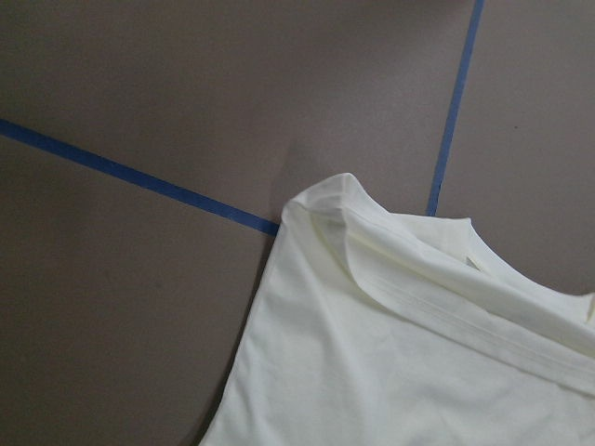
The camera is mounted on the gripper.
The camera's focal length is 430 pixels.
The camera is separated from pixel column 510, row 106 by 43.5 cm.
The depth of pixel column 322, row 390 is 32.3 cm.
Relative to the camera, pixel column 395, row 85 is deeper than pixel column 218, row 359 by 8.7 cm.
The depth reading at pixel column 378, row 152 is 37.5 cm.
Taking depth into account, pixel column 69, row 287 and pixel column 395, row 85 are 31.3 cm apart.
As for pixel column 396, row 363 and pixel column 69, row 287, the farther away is pixel column 396, row 363.
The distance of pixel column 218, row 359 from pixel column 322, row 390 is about 8.2 cm.
